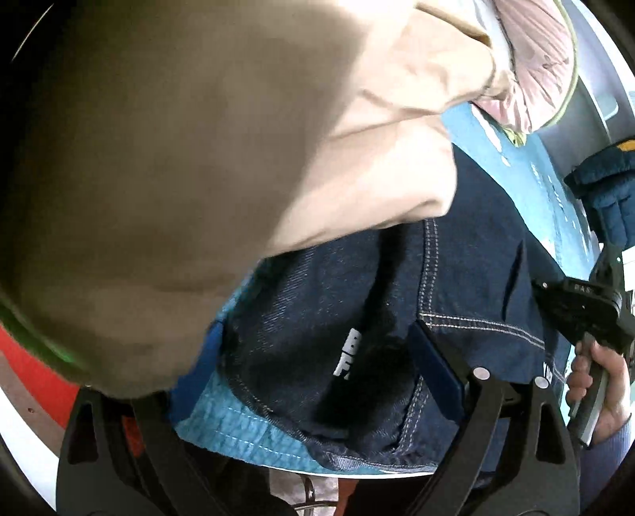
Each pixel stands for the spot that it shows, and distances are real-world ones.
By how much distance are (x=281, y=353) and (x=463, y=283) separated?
0.442ft

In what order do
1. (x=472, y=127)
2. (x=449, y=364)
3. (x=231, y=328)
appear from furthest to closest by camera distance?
(x=472, y=127) > (x=231, y=328) > (x=449, y=364)

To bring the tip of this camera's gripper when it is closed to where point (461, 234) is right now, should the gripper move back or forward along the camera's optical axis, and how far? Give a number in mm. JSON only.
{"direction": "forward", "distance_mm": 37}

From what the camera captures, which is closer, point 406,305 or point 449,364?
point 449,364

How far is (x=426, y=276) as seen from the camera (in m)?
0.142

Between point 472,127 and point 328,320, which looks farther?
point 472,127

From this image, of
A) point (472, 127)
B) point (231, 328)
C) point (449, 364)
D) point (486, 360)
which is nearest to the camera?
point (449, 364)

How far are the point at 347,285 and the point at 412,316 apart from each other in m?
0.044

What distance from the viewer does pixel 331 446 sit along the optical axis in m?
0.093

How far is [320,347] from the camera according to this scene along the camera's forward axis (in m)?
0.112

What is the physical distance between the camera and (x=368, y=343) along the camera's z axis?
119 mm

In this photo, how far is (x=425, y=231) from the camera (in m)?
0.151

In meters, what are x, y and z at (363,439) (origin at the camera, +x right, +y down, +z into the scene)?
(0.025, 0.093, 0.096)

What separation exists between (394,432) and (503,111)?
54.1cm

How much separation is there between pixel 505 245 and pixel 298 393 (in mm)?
233

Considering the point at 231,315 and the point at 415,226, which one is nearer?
the point at 231,315

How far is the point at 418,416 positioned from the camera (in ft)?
0.349

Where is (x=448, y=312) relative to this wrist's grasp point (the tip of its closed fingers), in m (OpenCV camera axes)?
(0.088, 0.004, 0.011)

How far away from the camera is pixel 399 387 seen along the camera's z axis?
0.357 feet

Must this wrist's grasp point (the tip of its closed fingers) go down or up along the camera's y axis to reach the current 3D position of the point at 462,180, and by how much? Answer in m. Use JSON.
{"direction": "up", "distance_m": 0.101}

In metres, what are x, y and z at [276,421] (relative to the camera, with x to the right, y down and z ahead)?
(-0.017, 0.076, 0.092)

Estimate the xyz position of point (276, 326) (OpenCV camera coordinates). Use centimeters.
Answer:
(-1.7, 3.3, 10.7)

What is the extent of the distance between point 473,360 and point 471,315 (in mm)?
34

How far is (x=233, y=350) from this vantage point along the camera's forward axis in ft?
0.322

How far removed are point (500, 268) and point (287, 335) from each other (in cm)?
20.0

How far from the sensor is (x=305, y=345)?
0.110 meters

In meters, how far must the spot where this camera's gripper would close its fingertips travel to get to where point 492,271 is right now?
0.164
